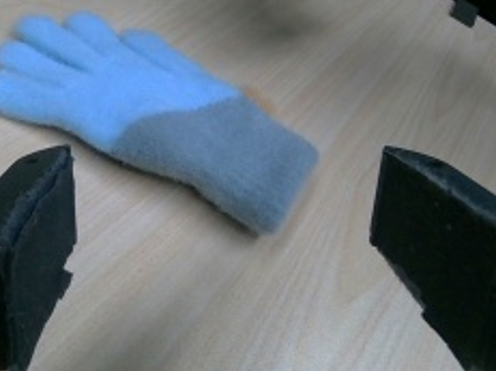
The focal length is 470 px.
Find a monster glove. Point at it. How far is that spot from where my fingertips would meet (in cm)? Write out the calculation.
Where the fingertips would meet: pixel (224, 179), depth ~ 11.4 cm
Monster glove: pixel (89, 80), depth ~ 18.5 cm
Ahead = object depth - fingertip depth = 18.5 - 11.4 = 7.1 cm
Right of the fingertips ~ -4.8 cm
Down from the fingertips ~ -3.4 cm
Distance = sqrt(ahead**2 + right**2 + down**2) = sqrt(7.1**2 + (-4.8)**2 + (-3.4)**2) = 9.2 cm
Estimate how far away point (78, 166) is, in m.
0.169
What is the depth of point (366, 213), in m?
0.201
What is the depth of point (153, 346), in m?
0.136
